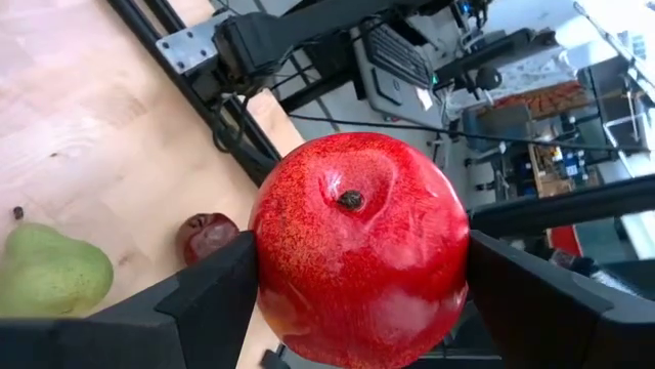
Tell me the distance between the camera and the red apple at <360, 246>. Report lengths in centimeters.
8.6
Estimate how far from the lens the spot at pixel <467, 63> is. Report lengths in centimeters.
319.2
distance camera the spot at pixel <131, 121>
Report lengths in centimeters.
41.4
